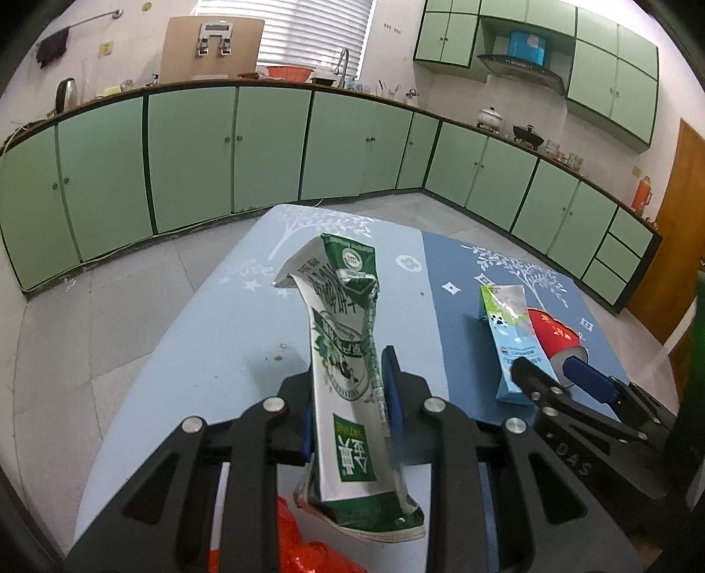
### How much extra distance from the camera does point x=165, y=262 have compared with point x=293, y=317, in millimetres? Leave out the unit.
802

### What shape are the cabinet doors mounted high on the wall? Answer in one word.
Rectangular

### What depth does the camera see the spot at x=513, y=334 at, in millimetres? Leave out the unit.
206

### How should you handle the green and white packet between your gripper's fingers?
Grip it gently so the thin packaging doesn't tear and spill what's inside.

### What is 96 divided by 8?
It's 12

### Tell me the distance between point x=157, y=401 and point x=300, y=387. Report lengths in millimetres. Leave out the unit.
133

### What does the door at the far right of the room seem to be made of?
Brown wood

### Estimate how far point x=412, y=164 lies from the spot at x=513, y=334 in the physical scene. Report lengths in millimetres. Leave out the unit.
2304

